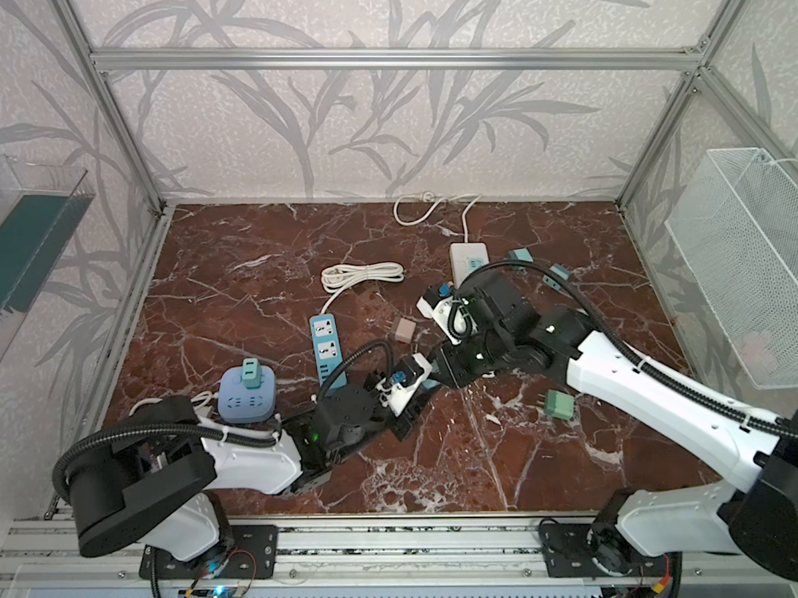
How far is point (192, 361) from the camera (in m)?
0.97
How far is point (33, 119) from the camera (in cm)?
84.5
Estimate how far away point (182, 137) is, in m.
1.14
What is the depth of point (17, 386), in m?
0.81
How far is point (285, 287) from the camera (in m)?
1.09
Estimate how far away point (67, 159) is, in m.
0.94
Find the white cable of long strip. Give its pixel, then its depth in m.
(476, 197), 1.256 m
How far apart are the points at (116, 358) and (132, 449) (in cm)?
59.2
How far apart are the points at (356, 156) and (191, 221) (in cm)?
44.1
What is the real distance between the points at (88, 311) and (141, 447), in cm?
61.6
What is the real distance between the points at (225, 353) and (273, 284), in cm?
18.3
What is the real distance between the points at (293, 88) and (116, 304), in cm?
63.0
